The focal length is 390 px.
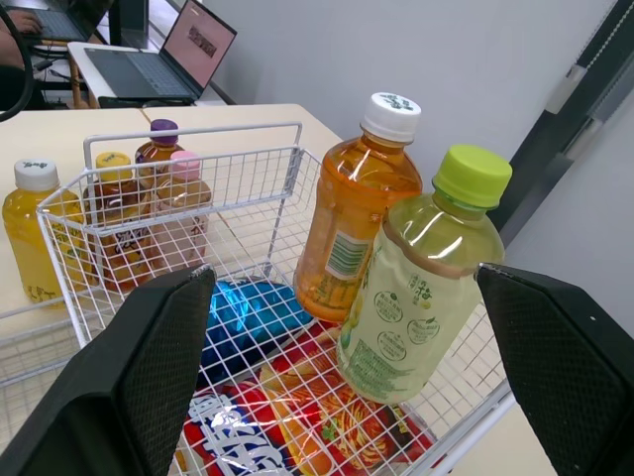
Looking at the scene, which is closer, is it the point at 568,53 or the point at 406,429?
the point at 406,429

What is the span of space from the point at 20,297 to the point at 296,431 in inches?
12.42

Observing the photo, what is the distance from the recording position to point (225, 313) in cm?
32.1

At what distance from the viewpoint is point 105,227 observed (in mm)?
289

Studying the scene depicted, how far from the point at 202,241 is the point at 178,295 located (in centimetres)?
37.1

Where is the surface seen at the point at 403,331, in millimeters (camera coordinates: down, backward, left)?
(44, -188, -41)

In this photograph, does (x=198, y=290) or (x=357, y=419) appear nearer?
(x=198, y=290)

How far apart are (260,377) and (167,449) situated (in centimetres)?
24.1

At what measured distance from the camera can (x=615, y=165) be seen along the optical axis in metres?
0.608

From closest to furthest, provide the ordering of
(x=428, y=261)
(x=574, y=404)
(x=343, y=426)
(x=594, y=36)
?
(x=574, y=404) < (x=428, y=261) < (x=343, y=426) < (x=594, y=36)

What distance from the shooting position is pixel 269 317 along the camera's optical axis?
1.111 ft

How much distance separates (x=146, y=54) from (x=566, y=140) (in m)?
1.204

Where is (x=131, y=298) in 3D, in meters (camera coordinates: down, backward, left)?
(0.011, -0.073, 0.036)

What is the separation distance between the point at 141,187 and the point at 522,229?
2.256 feet

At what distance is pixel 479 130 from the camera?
0.755 m

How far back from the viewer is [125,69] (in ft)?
3.638

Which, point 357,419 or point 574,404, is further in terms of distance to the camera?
point 357,419

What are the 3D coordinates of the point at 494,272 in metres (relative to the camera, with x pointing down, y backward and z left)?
(0.008, -0.096, -0.044)

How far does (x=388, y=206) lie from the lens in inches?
8.33

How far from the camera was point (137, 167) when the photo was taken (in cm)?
27.1

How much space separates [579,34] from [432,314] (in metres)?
0.657

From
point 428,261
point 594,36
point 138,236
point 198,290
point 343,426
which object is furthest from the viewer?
point 594,36

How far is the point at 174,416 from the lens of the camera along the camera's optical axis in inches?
2.95
